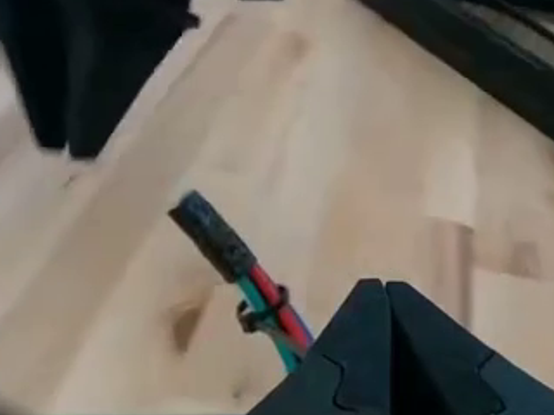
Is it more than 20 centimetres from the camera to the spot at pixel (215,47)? Yep
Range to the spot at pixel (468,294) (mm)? 298 millimetres
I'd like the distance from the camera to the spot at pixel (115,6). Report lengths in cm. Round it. 23 centimetres
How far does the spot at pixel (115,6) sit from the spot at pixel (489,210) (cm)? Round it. 24 centimetres
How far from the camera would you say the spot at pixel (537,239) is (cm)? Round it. 33 centimetres
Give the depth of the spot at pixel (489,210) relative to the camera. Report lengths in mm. 344 millimetres
